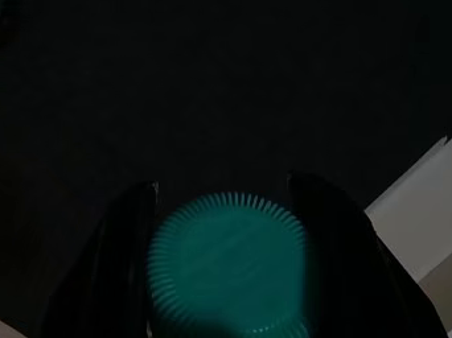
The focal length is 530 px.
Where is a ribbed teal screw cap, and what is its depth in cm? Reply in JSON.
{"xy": [233, 273], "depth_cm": 8.0}
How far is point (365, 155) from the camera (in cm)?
60.9
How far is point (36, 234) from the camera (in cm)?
61.5
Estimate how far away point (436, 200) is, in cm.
60.5
